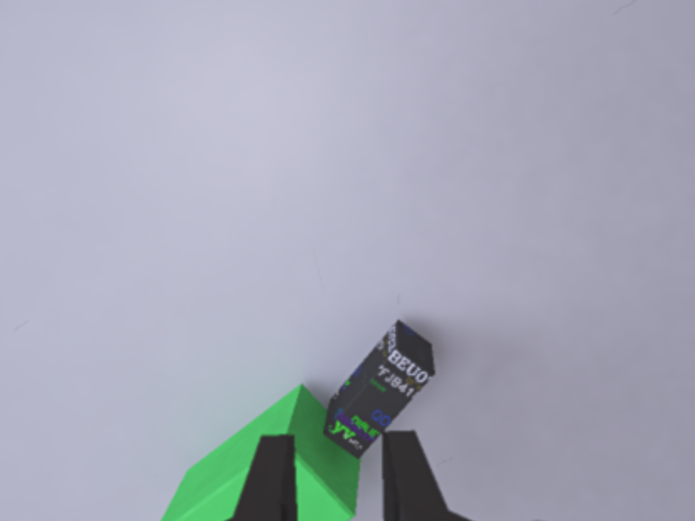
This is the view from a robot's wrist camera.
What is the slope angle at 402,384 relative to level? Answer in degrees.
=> 0
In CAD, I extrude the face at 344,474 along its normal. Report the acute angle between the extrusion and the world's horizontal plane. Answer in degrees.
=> 0
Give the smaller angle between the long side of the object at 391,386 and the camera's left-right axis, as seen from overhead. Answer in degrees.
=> 53
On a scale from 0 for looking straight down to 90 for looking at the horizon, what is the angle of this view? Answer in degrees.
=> 17
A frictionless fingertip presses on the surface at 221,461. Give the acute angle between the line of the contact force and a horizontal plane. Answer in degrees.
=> 0
